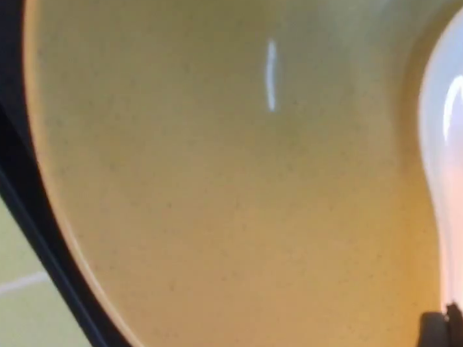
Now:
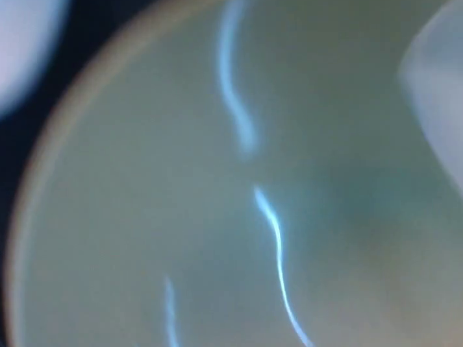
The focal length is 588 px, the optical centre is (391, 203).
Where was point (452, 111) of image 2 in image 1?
out of view
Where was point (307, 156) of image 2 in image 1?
out of view
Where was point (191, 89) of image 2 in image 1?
out of view
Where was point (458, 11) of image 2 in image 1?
out of view
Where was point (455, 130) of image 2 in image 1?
out of view
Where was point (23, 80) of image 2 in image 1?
out of view
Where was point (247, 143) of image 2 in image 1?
out of view
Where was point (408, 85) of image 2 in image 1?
out of view
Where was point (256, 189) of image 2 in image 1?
out of view
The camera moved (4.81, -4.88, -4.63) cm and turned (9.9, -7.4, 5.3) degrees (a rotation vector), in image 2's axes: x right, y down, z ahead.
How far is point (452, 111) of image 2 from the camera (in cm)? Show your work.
Same point in image 1: out of view, so can't triangulate
Depth by eye ≈ 23.7 cm
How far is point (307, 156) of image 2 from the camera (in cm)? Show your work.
Same point in image 1: out of view, so can't triangulate
Depth by eye ≈ 24.5 cm
